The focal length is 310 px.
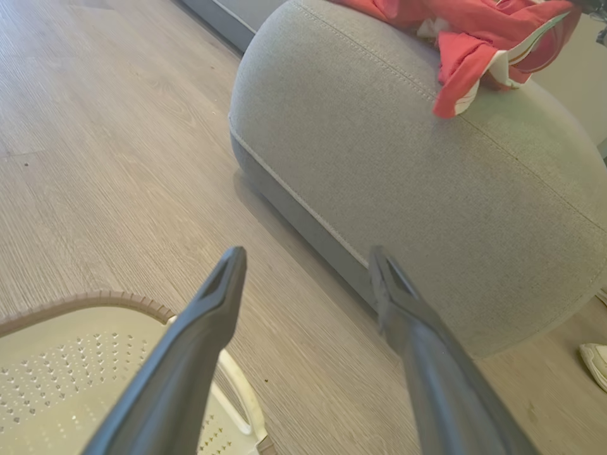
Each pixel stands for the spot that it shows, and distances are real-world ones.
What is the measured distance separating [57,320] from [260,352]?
0.843ft

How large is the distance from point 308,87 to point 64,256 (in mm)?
399

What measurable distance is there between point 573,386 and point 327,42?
0.869 m

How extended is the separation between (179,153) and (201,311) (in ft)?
2.038

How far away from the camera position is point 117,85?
0.700 meters

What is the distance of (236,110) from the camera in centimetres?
52.1

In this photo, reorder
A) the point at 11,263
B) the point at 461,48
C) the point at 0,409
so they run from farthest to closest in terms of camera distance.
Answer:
the point at 11,263, the point at 461,48, the point at 0,409

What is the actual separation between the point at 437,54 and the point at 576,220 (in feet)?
0.823

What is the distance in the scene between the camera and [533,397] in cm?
58.3

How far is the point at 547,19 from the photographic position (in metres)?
0.289

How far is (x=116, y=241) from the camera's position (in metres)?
0.460

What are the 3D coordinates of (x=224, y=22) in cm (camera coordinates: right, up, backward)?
(-27.7, 71.4, -104.9)

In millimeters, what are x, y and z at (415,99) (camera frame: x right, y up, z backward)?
(131, 152, -354)

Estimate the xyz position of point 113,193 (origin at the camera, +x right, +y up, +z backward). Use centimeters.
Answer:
(-31.0, 5.7, -51.0)

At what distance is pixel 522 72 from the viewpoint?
0.322 m

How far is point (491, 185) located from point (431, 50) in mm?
192

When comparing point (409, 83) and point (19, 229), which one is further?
point (19, 229)

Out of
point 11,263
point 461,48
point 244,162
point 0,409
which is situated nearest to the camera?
point 0,409

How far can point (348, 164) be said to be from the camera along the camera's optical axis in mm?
418

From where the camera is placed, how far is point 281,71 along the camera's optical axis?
1.437 feet

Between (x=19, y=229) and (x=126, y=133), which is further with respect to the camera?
(x=126, y=133)

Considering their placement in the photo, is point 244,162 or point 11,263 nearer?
point 11,263

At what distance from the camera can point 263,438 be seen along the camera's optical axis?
228 millimetres
